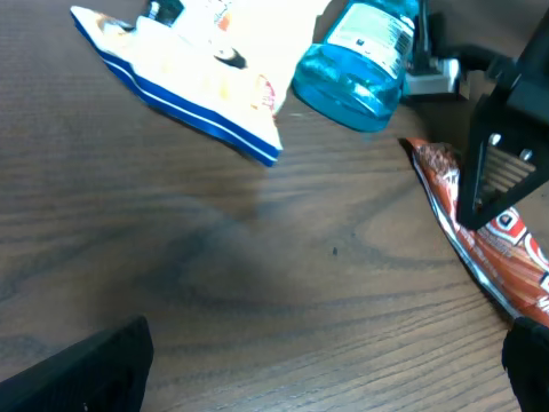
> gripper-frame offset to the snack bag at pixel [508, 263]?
right 0.122 m, down 0.071 m and forward 0.135 m
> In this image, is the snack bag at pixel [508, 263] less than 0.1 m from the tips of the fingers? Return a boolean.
false
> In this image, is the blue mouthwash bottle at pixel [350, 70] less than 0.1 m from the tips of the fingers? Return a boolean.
false
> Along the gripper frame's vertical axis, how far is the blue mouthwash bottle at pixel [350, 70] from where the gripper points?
up 0.044 m
